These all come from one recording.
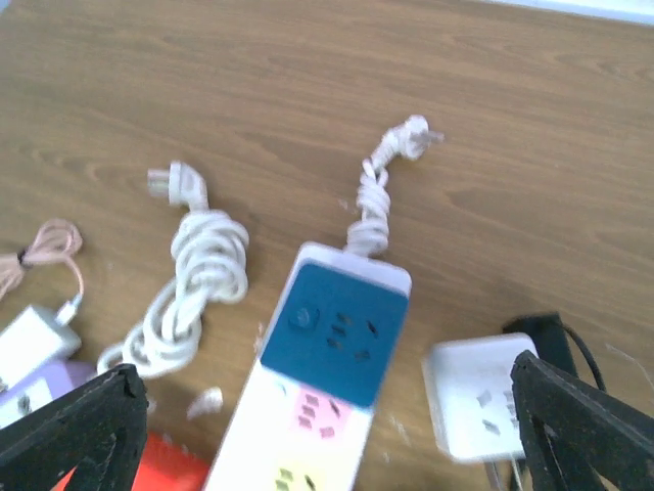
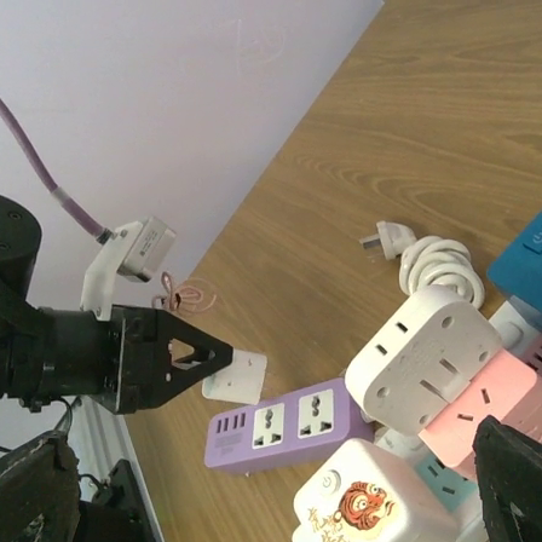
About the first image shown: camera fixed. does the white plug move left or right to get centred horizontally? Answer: right
